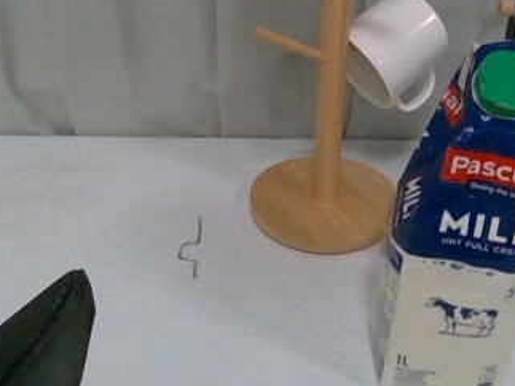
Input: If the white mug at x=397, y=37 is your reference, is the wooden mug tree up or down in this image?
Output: Down.
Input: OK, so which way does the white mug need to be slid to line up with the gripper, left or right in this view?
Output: Left.
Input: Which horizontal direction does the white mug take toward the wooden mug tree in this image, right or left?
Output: Left.
